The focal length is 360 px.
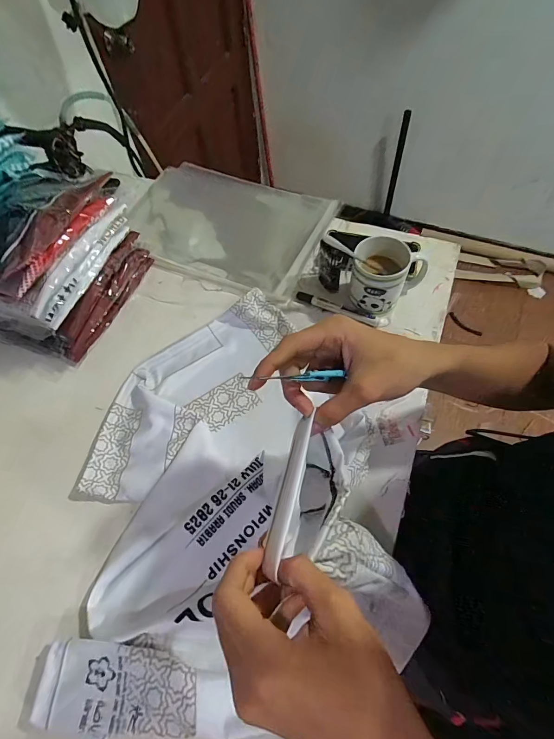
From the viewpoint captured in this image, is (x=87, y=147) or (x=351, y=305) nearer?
(x=351, y=305)

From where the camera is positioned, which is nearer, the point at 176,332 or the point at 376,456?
the point at 376,456

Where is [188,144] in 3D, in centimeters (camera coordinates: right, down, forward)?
(-42.6, -107.8, 172.7)

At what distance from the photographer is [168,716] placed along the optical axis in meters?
0.350

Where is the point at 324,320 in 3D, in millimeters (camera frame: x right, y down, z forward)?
(36, -37, 271)

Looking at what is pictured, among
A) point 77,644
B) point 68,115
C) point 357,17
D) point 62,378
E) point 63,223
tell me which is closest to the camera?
point 77,644

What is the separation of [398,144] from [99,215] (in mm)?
1472

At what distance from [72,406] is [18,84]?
2.202 ft

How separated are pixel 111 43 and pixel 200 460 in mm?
1045

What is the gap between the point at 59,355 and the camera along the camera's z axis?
1.879 ft

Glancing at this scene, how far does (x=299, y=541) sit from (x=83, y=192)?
0.519m

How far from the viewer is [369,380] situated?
26.9 cm

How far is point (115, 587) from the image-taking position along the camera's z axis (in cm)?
41.5

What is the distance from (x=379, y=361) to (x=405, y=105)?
5.053ft

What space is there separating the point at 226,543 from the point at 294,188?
1.865 m

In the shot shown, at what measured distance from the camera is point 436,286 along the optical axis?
601mm

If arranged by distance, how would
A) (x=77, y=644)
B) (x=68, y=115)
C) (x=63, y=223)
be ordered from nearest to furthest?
(x=77, y=644) < (x=63, y=223) < (x=68, y=115)

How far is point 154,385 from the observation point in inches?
21.57

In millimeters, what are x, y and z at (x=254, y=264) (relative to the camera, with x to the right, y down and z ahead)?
(-37, -177, 608)

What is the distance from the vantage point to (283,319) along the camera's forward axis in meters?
0.577

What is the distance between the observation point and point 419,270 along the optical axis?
55.7cm

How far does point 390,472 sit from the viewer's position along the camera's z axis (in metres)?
0.468

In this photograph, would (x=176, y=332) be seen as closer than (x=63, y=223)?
No
